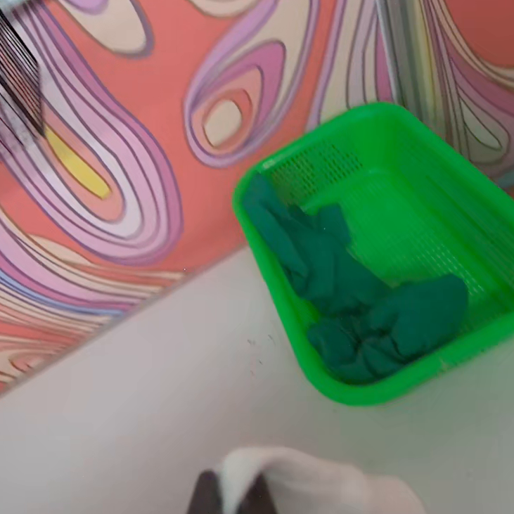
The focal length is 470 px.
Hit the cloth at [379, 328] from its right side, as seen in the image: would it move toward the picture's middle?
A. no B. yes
B

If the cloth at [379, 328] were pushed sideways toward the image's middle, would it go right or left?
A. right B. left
B

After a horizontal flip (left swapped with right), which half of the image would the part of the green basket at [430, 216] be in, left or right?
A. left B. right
A

